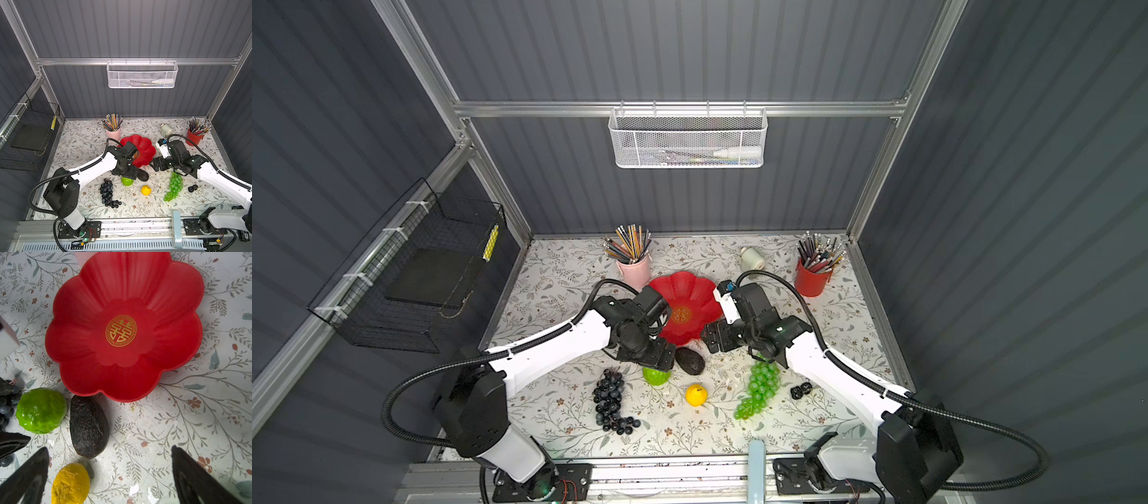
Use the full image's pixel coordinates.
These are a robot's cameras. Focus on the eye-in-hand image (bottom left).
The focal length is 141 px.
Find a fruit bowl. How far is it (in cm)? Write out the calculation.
Pixel: (168, 295)
Edges: (50, 323), (202, 329)
Size in the image = √((202 - 50)² + (329 - 323)²) = 152 px
True size ≈ 24.2 cm
Distance = focal length × true size / size in the image = 141 × 24.2 / 152 = 22.4 cm
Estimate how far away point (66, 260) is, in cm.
35.6
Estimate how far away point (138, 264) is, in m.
0.248
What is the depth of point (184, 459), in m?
0.086
